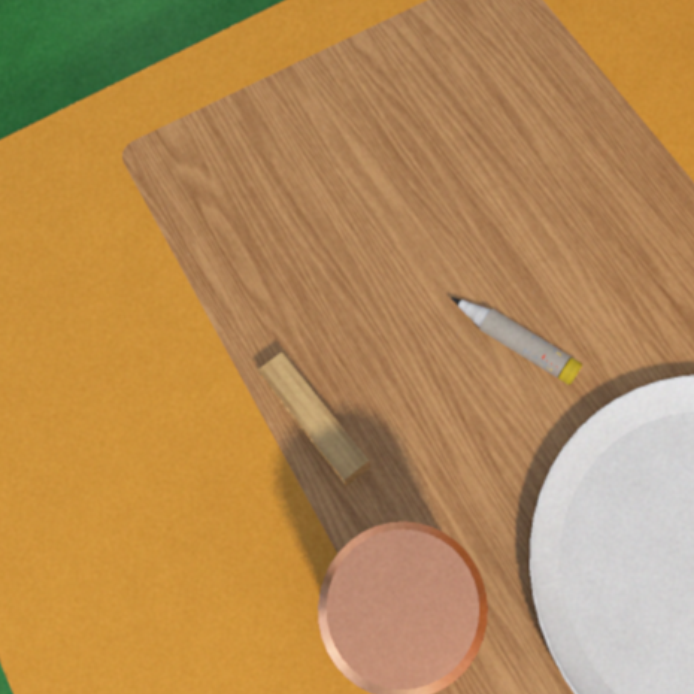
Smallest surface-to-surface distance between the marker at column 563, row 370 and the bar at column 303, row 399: 10.4 centimeters
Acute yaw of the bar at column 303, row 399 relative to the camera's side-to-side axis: 53°
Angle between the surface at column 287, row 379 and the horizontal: 0°
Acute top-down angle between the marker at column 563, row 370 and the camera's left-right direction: 36°
